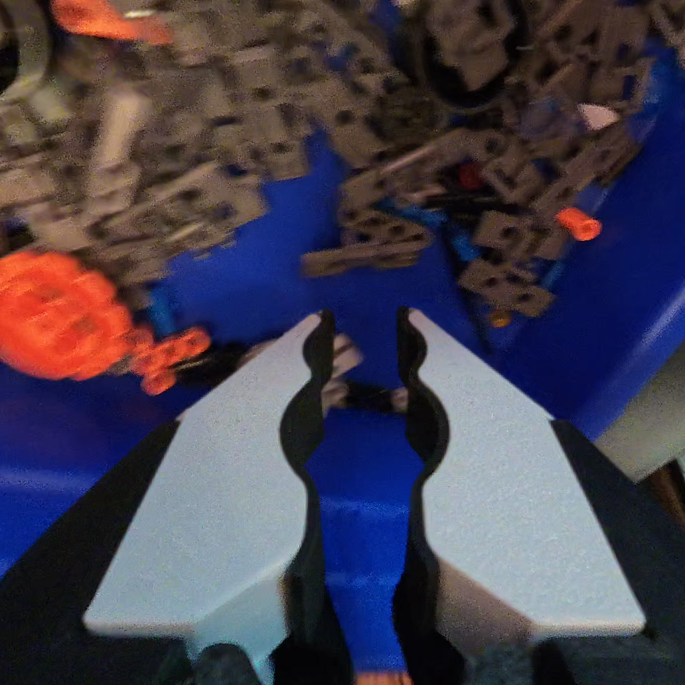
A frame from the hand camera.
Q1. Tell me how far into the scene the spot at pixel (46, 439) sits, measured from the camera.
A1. 0.160 m

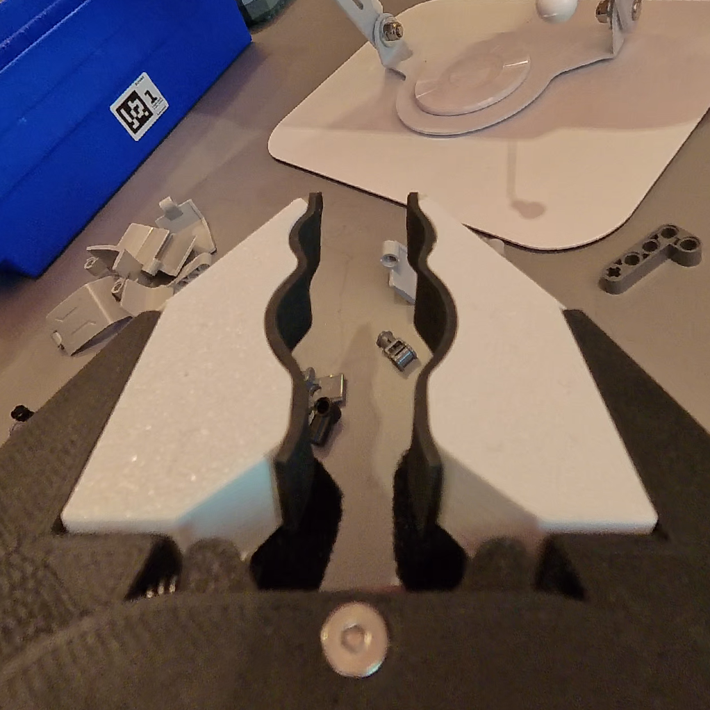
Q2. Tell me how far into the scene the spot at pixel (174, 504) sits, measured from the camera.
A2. 0.069 m

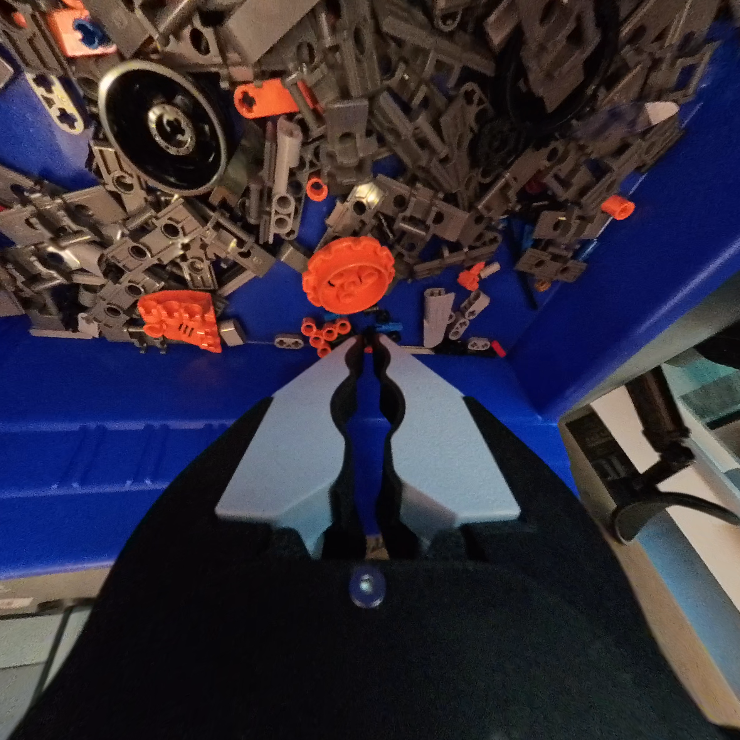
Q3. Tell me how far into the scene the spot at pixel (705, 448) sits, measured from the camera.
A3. 1.243 m

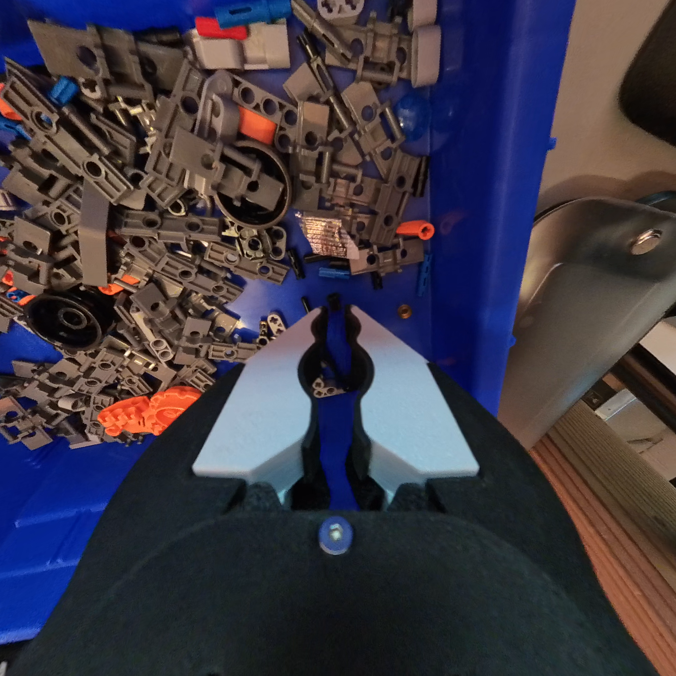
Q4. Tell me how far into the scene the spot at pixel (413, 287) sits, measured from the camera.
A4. 0.157 m

